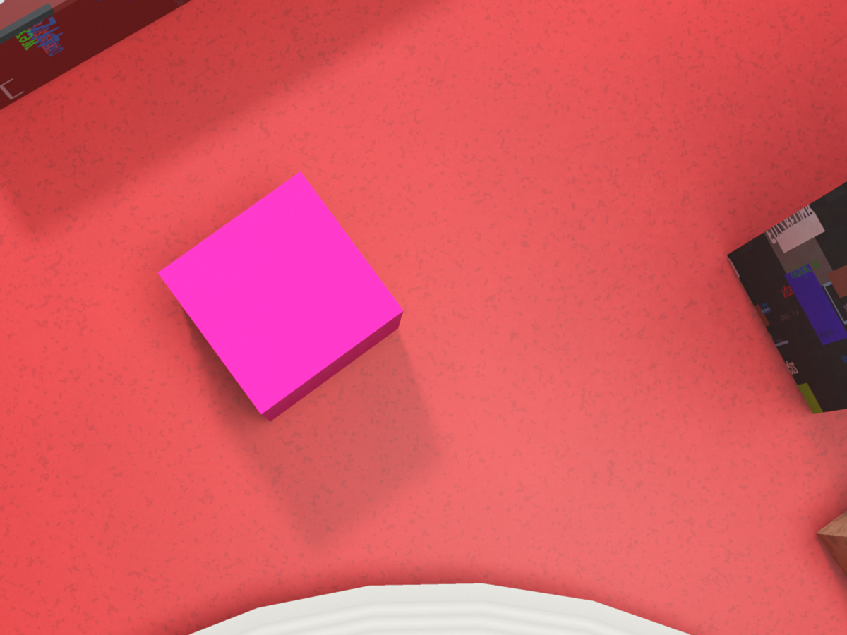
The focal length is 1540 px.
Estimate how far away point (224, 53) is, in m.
0.331
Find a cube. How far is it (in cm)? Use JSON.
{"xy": [283, 296], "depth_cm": 29.2}
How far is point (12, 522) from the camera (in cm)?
31.8
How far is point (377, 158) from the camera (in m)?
0.330
